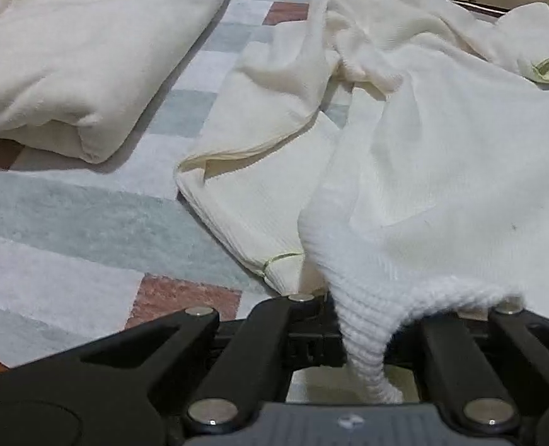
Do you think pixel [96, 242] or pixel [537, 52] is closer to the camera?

It's pixel [96, 242].

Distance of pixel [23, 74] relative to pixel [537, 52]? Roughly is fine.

About 500 millimeters.

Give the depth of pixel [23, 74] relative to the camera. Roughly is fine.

Around 339 millimeters.

